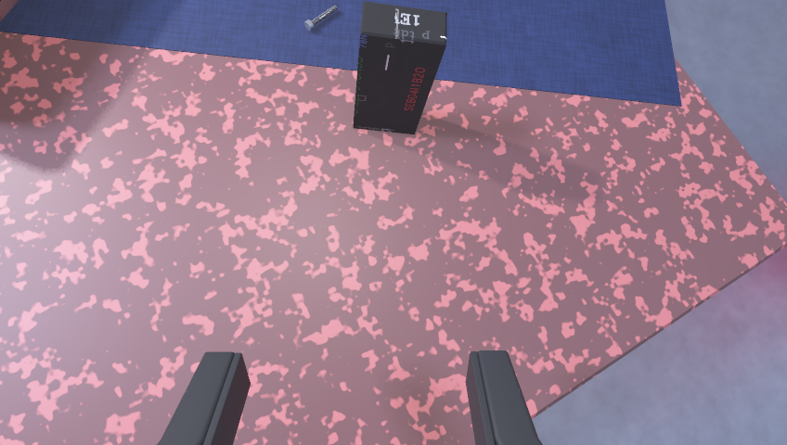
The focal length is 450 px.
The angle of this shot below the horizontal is 72 degrees.
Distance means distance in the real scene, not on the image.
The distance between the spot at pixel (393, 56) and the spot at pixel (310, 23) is 0.094 metres.
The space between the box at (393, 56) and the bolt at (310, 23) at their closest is 0.050 metres.
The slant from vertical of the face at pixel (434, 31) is 90 degrees.
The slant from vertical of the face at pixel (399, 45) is 0 degrees.
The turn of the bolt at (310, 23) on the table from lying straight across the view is 44 degrees.
